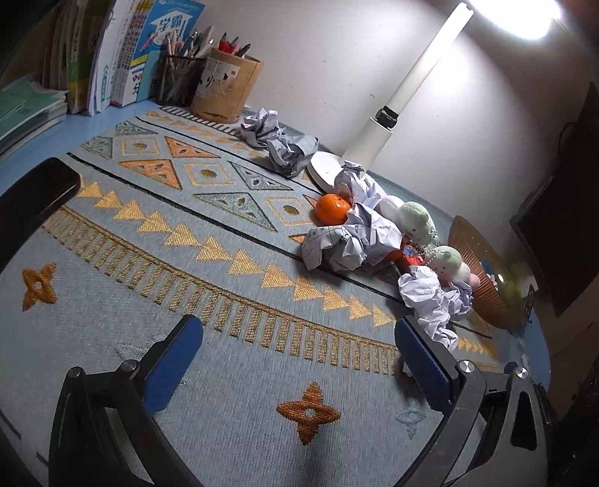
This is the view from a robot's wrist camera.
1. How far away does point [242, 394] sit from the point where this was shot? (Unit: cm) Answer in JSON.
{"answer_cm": 11.2}
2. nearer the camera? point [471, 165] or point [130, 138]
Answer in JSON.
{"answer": "point [130, 138]"}
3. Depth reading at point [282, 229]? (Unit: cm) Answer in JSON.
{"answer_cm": 22.2}
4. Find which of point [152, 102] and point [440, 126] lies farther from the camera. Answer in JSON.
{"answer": "point [440, 126]"}
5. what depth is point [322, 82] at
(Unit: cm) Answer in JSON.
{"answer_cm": 33.2}
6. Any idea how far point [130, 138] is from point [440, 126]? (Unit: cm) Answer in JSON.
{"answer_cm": 52.1}
